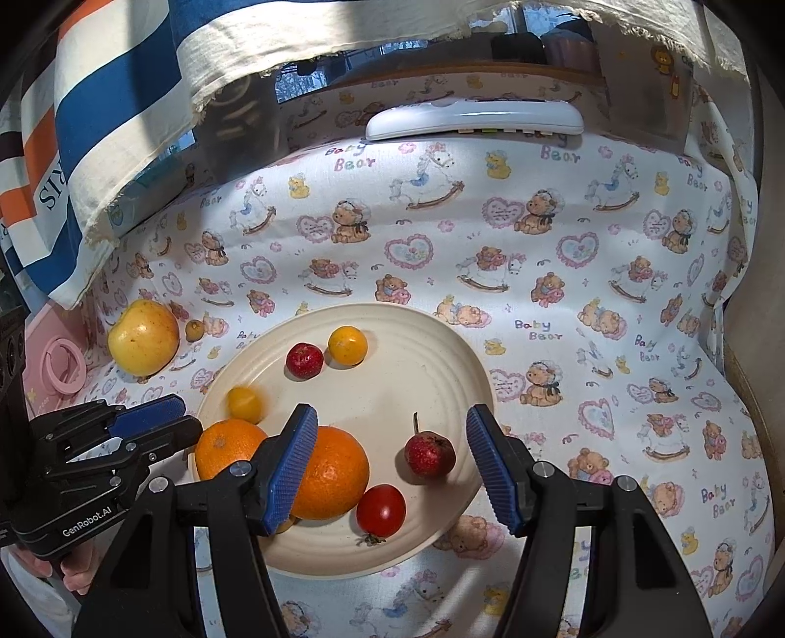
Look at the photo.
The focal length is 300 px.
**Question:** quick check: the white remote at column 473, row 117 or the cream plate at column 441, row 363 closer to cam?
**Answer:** the white remote

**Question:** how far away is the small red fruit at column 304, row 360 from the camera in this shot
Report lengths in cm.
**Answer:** 20.7 centimeters

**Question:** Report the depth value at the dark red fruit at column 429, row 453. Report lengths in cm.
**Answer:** 13.5 centimeters

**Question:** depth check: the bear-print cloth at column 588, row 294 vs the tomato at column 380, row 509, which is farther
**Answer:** the bear-print cloth

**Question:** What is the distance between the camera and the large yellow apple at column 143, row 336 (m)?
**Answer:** 0.230 meters

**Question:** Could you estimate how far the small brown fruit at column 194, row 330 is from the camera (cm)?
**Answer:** 28.3 centimeters

